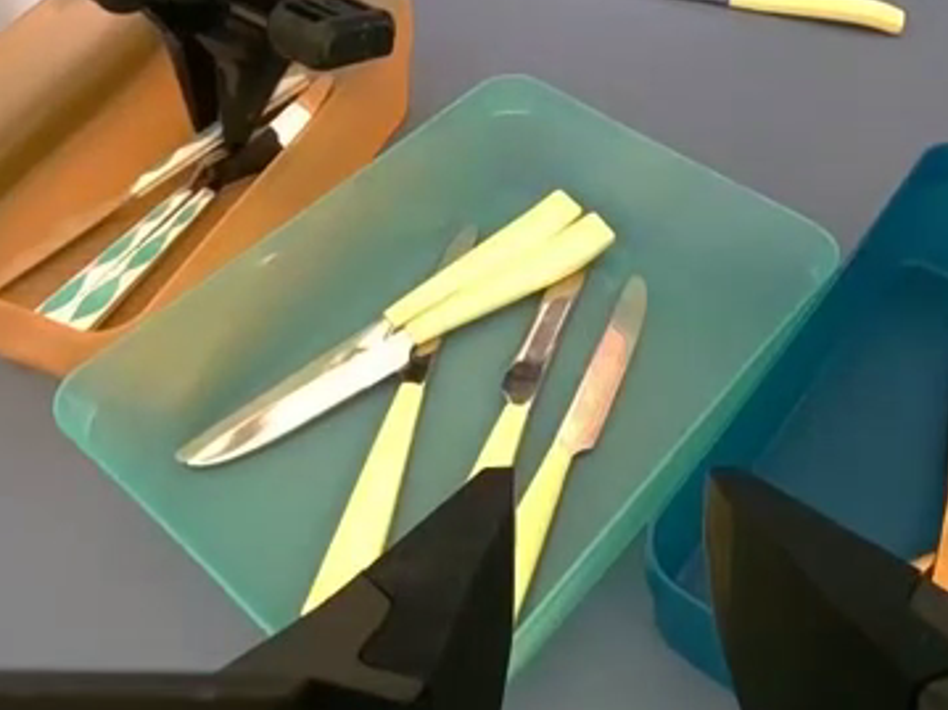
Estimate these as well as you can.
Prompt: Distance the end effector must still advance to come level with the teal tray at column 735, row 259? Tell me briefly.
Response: About 0.295 metres along the axis.

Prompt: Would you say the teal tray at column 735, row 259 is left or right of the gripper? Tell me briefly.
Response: Right, I think.

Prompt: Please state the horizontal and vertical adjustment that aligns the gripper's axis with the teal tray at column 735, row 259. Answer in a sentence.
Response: Move 0.086 metres right and 0.041 metres down.

